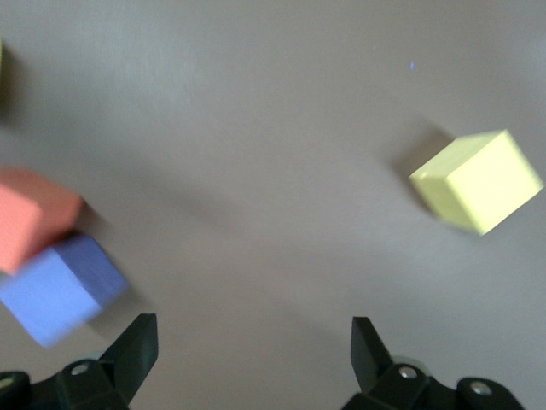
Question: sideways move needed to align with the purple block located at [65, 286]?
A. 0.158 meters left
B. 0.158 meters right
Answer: A

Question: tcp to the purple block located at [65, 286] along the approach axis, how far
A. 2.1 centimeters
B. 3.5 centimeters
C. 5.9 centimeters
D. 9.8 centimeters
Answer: D

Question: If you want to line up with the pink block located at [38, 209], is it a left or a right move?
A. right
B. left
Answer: B

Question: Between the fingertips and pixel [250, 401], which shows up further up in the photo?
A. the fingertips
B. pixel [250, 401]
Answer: A

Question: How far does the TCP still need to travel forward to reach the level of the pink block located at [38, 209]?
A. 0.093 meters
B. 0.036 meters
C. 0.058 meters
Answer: A

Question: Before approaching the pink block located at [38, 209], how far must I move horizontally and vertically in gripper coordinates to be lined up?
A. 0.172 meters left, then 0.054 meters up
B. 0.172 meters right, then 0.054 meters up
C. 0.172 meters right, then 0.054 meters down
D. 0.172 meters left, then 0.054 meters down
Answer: A

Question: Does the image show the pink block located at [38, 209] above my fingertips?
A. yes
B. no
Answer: A

